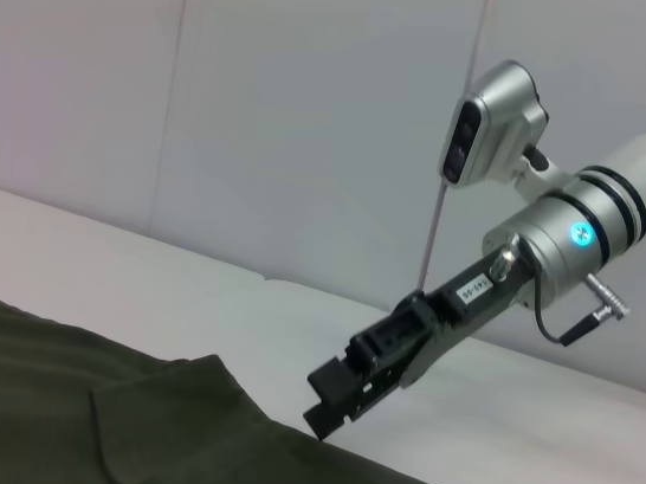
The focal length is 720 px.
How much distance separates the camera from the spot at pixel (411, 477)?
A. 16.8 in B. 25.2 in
A. 16.8 in
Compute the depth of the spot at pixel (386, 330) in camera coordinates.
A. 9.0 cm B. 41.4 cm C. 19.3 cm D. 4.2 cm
B. 41.4 cm
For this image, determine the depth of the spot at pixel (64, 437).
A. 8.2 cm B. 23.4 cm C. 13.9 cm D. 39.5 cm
D. 39.5 cm
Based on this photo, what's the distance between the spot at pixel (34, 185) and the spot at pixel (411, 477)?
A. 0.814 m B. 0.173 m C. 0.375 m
A. 0.814 m
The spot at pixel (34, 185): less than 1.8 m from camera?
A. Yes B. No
A. Yes
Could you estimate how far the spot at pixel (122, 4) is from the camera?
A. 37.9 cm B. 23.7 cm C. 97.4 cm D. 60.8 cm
C. 97.4 cm
